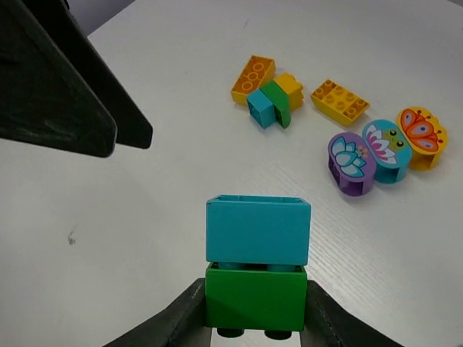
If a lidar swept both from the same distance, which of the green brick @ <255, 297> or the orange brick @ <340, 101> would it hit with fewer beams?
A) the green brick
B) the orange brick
A
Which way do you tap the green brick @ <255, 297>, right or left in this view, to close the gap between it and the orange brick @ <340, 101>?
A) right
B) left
A
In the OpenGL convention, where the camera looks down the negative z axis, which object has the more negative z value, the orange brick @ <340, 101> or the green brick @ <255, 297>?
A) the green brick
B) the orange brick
B
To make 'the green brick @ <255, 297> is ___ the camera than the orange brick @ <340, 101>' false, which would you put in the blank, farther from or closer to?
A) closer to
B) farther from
B
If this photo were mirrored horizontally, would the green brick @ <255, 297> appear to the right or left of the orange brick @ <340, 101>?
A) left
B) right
B
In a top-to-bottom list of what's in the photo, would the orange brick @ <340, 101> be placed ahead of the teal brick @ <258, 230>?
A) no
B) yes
B
